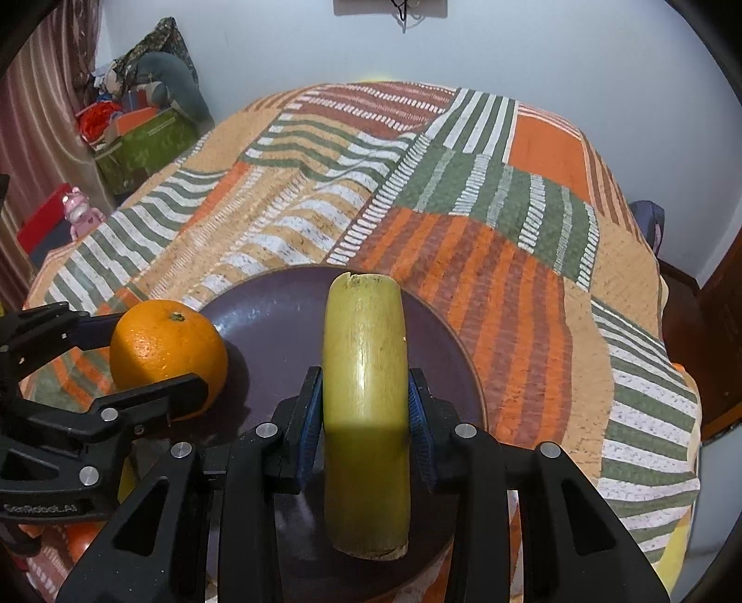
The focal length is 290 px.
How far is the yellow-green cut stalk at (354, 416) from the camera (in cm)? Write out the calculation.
Actual size ≈ 3.1 cm
Endpoints: (323, 417), (408, 415)
Apparent size = √((408 − 323)² + (417 − 415)²) = 85 px
Depth = focal length × actual size ÷ apparent size = 290 × 3.1 ÷ 85 = 10.6 cm
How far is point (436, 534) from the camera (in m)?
0.088
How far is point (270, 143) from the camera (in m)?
0.296
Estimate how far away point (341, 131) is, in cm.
29.6
